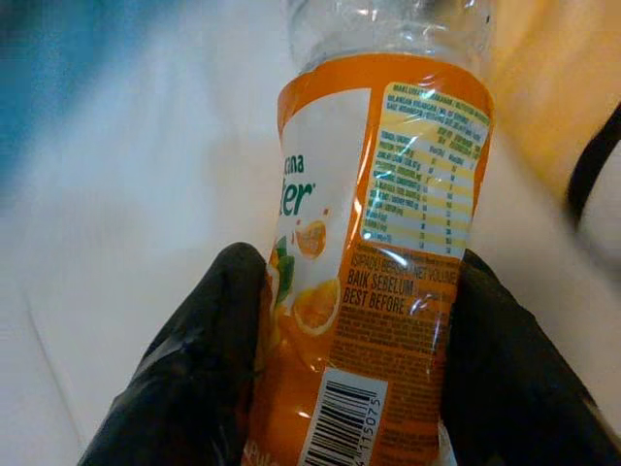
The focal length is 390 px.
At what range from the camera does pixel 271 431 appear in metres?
0.069

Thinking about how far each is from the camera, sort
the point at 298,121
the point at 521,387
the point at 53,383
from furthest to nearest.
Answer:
the point at 53,383 → the point at 298,121 → the point at 521,387

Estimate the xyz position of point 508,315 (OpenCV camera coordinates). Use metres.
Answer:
(0.033, 0.014, 0.065)

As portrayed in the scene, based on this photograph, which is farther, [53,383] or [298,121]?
[53,383]

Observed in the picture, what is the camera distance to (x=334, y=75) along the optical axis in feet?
0.248

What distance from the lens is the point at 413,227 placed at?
69mm

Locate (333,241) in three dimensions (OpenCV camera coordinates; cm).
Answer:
(0.4, 0.2, 7.1)

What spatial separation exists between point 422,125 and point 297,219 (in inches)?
1.14

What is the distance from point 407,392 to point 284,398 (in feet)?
0.069

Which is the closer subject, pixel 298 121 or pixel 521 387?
pixel 521 387

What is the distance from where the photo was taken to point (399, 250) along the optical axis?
6.9 centimetres

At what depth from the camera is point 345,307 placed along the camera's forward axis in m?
0.069

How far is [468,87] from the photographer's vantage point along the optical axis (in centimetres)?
7.5

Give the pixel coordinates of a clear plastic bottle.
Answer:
(379, 244)

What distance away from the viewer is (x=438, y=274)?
7.0 cm

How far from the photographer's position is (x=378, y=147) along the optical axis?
0.071 metres

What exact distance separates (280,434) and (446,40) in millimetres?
81
